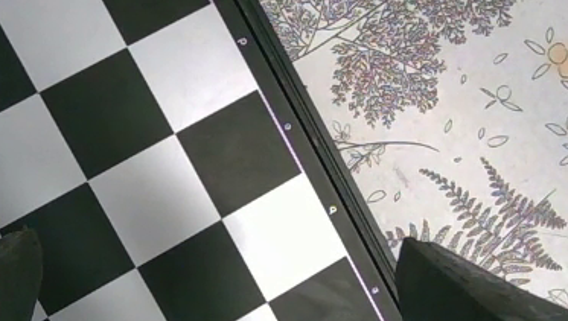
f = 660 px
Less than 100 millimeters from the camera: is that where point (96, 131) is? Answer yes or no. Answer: no
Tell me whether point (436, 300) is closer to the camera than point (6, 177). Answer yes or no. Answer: yes
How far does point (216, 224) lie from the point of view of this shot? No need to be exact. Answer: 239 millimeters
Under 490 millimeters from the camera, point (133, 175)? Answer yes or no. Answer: yes
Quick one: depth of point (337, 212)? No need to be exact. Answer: 251 millimeters
